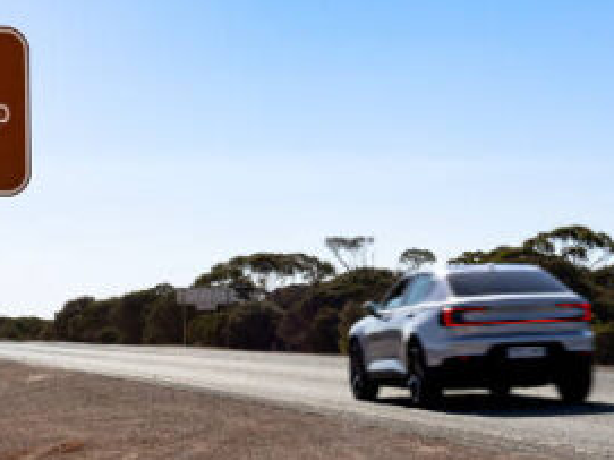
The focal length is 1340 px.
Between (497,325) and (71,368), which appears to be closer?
(497,325)

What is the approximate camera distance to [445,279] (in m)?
15.9

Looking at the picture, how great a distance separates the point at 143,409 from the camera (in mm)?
16727

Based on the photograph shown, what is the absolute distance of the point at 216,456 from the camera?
36.5 ft

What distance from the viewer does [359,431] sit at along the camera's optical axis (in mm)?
12617

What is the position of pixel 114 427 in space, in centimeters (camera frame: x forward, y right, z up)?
(1439, -208, -212)

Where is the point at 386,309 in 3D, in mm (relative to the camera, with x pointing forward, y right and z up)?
(17214, 1017, -1019)

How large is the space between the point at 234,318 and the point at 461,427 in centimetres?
5547

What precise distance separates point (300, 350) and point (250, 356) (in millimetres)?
18486

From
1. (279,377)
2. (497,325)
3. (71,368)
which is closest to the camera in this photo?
(497,325)

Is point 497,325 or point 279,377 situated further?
point 279,377

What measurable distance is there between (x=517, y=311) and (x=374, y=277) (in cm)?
4997

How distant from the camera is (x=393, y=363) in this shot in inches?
667

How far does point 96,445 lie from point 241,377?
14.9 metres

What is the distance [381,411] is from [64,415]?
13.1 feet

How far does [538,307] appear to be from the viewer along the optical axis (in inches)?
607

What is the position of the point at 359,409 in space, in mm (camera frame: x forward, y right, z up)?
(16431, 636, -2194)

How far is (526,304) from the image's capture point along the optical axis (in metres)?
15.4

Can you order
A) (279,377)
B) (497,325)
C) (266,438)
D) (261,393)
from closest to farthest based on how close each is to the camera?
(266,438), (497,325), (261,393), (279,377)

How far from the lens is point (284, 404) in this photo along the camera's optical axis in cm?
1698

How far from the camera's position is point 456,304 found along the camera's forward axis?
15.3m

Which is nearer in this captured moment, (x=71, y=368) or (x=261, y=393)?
(x=261, y=393)

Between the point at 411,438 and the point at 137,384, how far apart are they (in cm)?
1158
